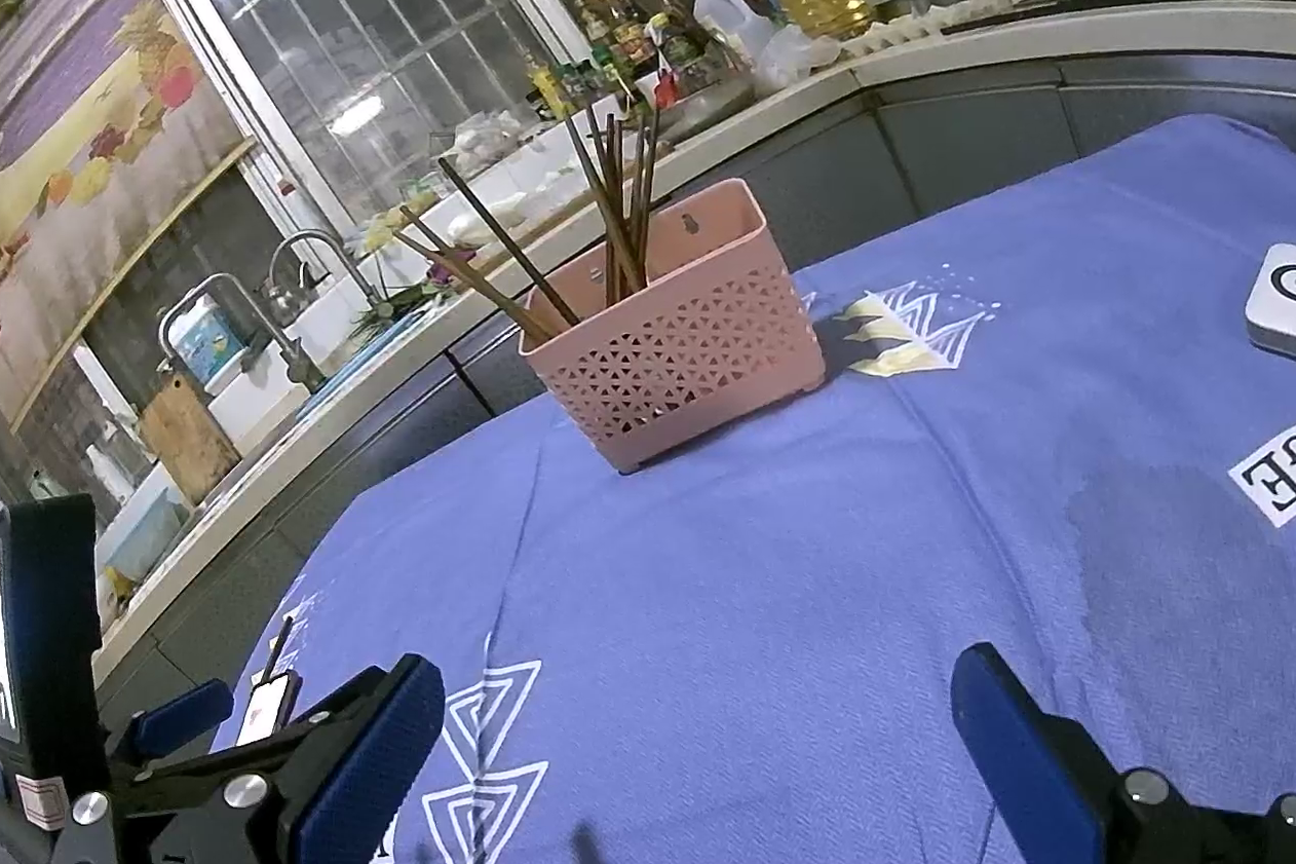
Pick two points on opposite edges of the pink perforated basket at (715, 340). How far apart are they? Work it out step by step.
True span ≈ 15.6 cm
Edges: (545, 385), (789, 275)
Apparent span = √((789 - 545)² + (385 - 275)²) = 268 px
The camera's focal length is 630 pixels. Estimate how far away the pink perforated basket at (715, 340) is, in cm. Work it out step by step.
Distance = focal length × true span / apparent span = 630 × 15.6 / 268 = 36.7 cm
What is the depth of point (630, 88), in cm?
114.9
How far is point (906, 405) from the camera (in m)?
0.32
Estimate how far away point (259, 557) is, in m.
0.79
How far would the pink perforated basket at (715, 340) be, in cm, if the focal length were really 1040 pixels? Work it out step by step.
Distance = focal length × true span / apparent span = 1040 × 15.6 / 268 = 60.5 cm
